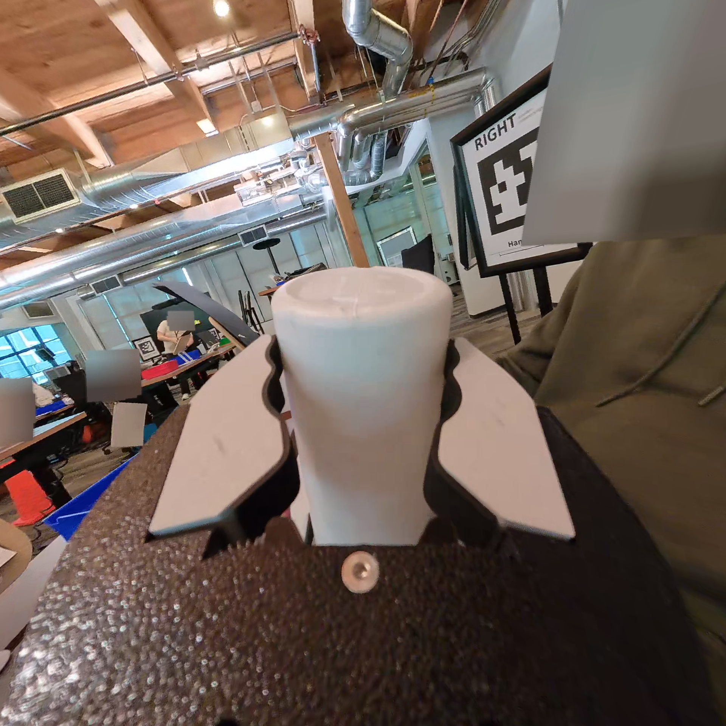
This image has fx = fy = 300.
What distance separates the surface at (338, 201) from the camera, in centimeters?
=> The depth is 390.5 cm.
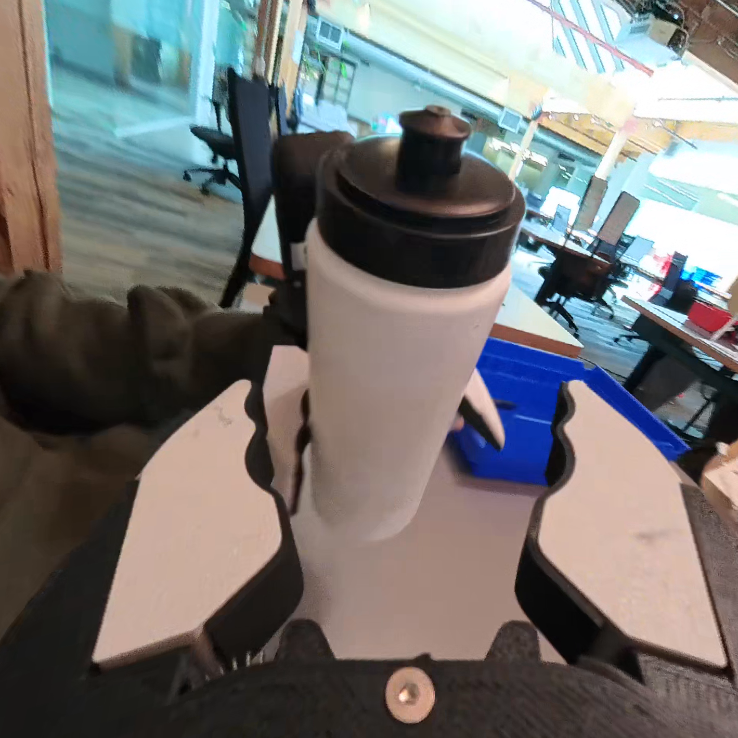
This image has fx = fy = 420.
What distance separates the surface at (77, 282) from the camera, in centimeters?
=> The depth is 208.1 cm.
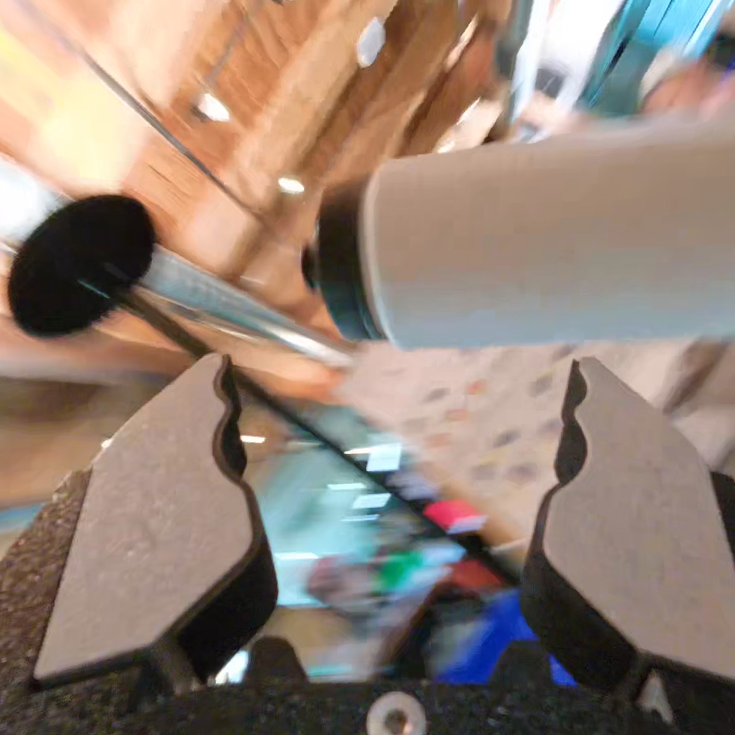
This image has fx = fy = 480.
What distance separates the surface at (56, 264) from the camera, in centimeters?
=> The depth is 110.6 cm.
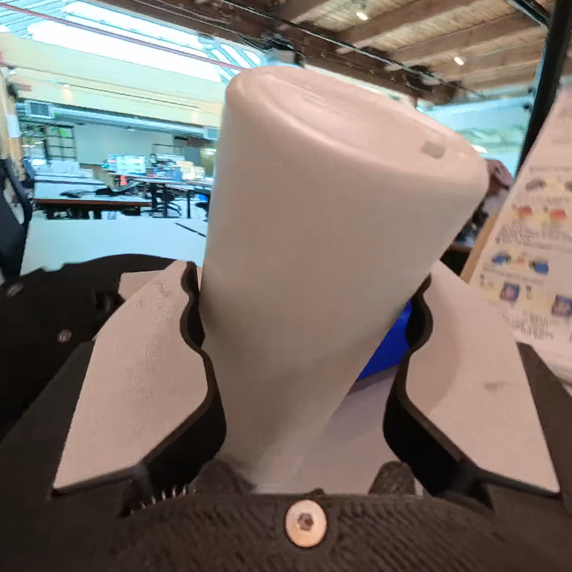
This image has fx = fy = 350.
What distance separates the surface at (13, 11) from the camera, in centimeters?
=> The depth is 473.3 cm.
